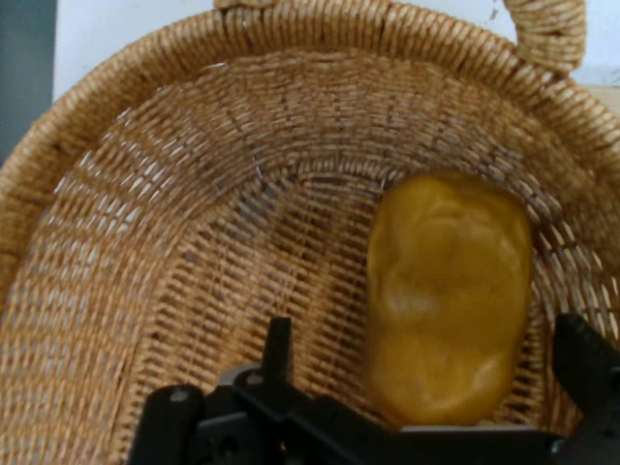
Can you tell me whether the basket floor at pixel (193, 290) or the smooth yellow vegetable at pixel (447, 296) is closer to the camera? smooth yellow vegetable
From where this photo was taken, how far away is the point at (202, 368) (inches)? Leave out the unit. 10.3
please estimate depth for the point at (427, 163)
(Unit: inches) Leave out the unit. 9.0
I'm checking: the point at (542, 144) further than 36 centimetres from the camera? Nope
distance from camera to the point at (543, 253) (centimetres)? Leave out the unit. 21.7
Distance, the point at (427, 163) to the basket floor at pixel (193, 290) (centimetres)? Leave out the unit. 11.7
